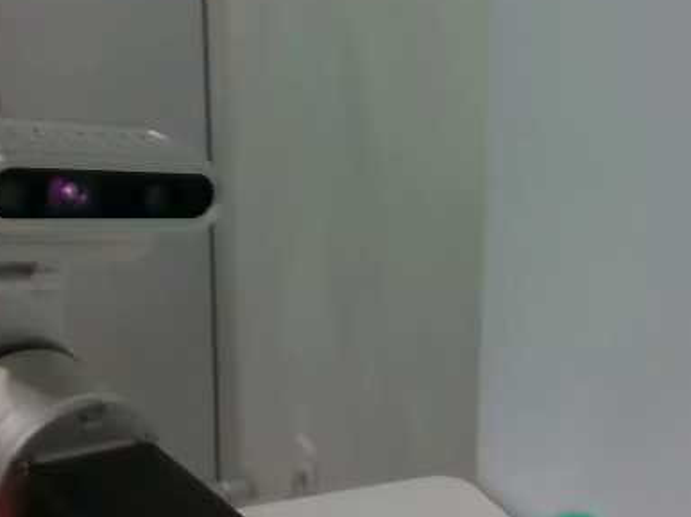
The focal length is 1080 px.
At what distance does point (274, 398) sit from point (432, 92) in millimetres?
725

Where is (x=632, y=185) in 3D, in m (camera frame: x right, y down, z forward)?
(0.175, -0.045, 0.650)

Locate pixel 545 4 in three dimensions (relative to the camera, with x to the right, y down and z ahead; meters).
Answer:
(0.135, -0.172, 0.718)

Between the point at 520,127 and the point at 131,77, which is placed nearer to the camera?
the point at 520,127

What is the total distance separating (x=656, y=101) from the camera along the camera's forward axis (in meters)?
0.621

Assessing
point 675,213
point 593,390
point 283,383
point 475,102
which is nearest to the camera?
point 675,213

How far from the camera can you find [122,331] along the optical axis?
1.910m

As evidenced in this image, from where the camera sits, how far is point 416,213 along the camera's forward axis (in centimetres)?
127.1

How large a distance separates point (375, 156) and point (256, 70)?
0.386m

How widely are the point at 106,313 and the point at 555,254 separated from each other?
1283 millimetres

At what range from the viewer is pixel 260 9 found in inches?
63.73

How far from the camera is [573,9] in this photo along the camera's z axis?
68.8cm

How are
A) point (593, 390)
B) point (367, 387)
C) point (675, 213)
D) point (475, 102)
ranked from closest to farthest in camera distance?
point (675, 213) < point (593, 390) < point (475, 102) < point (367, 387)

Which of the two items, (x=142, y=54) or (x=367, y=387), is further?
(x=142, y=54)

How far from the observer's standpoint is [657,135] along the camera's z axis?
24.50 inches

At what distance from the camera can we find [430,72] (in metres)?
1.208

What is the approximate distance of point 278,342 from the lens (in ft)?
5.634

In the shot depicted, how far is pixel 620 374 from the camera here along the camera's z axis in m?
0.682

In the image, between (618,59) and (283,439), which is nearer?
(618,59)

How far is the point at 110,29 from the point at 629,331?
1.305m

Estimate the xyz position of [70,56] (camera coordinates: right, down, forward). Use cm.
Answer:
(-43.7, -32.4, 176.5)

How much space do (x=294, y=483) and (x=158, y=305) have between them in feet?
1.337

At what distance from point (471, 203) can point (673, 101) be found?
1.822 feet
